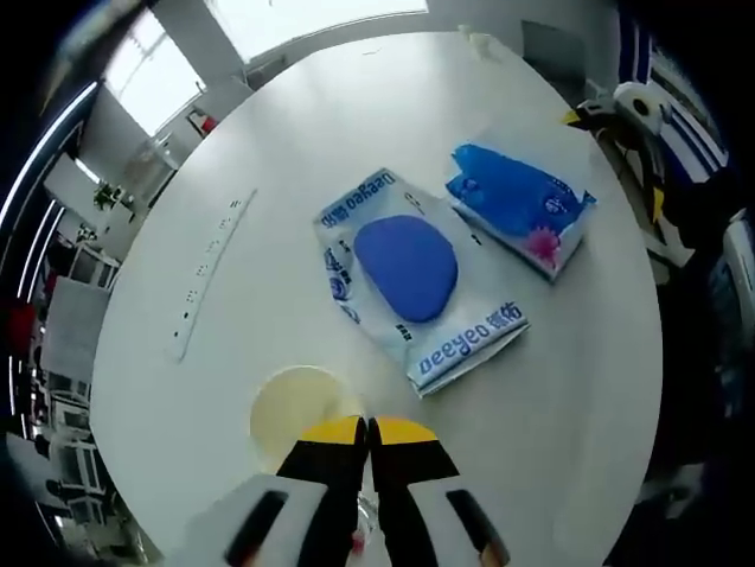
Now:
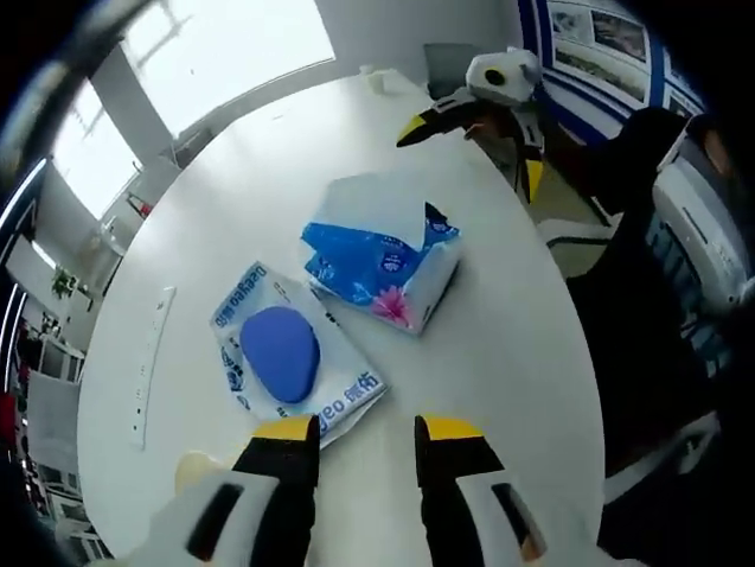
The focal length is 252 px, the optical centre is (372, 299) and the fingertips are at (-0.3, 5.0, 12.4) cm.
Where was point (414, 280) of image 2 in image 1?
[572, 227]
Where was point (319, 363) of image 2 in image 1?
[456, 284]
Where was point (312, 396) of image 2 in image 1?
[445, 318]
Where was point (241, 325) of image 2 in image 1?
[357, 229]
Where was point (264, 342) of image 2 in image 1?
[389, 250]
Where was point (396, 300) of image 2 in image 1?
[548, 241]
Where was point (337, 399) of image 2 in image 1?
[479, 323]
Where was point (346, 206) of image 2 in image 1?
[508, 140]
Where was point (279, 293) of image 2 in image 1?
[411, 204]
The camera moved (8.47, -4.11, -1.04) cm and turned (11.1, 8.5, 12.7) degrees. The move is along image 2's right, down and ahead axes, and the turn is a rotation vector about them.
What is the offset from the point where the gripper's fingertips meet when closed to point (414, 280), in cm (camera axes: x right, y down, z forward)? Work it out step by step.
In image 1: (572, 227)
Lens distortion: too large to triangulate
Depth ≈ 17.8 cm
Right of the camera = (x − centre x) × depth / focal length = (414 − 372) × 17.8 / 252 = 3.0 cm
Down from the camera = (y − centre y) × depth / focal length = (280 − 299) × 17.8 / 252 = -1.3 cm
Offset = (right, down, depth) − fingertips = (3.0, -1.3, 17.8) − (-0.3, 5.0, 12.4) = (3.3, -6.3, 5.4) cm
Is that point where the fingertips would close? no
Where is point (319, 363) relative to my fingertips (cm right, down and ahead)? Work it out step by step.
In image 1: (456, 284)
Lens distortion: small
Corrected for the turn = (456, 284) rotated by (-11.1, -8.5, -12.7) degrees = (417, 319)
Parallax in x = 417 − 319 = 98 px
Pixels from centre = 417 − 372 = 45 px
Depth = (focal length × move right − pixels from centre × move ahead) / parallax = (252 × 8.47 − 45 × (-1.04)) / 98 = (2134.44 − (-46.8)) / 98 = 2181.24 / 98 = 22.3 cm
Right of the camera ≈ -4.9 cm
Down from the camera ≈ 5.8 cm
Offset = (right, down, depth) − fingertips = (-4.9, 5.8, 22.3) − (-0.3, 5.0, 12.4) = (-4.6, 0.8, 9.9) cm
Is that point where the fingertips would close? no
